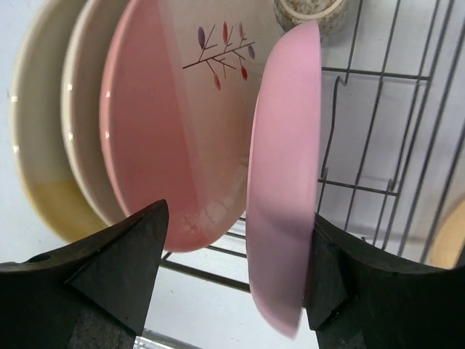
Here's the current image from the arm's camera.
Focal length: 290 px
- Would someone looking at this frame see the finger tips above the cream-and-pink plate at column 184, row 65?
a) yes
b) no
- b
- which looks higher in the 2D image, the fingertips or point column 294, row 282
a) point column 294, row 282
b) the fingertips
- b
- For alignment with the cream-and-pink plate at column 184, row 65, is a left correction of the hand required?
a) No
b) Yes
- b
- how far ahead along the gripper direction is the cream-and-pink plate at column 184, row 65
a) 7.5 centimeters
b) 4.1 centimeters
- a
